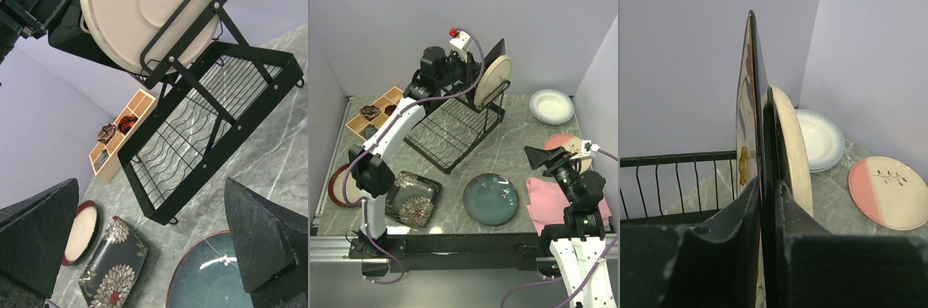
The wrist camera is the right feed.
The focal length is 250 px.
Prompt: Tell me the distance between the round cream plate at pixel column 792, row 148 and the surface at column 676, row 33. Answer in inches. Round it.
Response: Around 12 in

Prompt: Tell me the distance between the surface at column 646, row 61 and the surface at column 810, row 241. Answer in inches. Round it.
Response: Around 15 in

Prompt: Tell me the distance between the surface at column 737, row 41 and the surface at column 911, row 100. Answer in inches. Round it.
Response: Around 16 in

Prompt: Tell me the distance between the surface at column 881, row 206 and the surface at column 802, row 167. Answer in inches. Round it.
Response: Around 20 in

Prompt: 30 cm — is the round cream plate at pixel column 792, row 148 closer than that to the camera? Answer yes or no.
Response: Yes

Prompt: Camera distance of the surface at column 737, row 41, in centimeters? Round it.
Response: Around 46 cm

